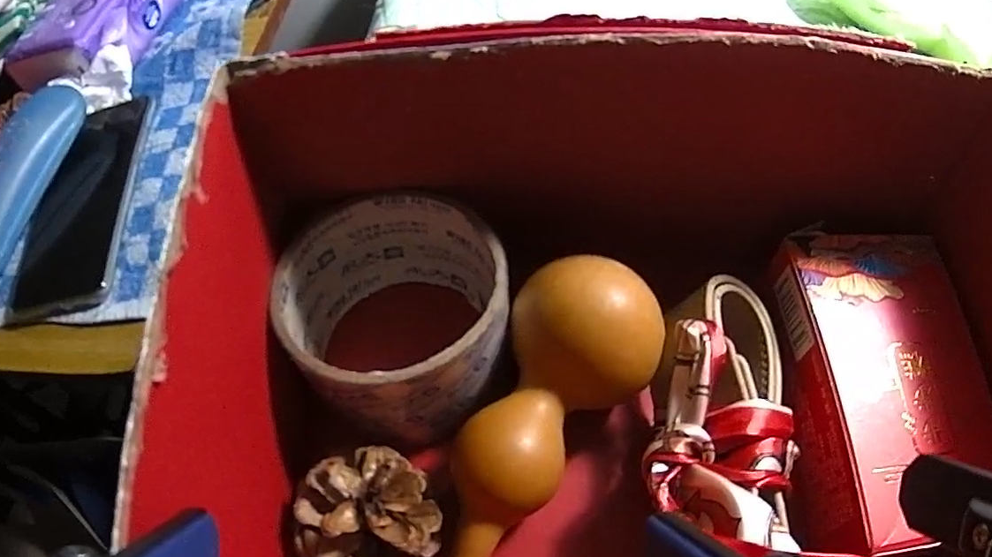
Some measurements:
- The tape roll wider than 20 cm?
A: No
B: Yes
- A
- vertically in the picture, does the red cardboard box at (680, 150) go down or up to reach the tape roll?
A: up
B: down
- B
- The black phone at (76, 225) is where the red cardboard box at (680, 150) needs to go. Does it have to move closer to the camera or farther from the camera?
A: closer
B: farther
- B
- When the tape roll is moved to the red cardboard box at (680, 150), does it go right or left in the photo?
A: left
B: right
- B
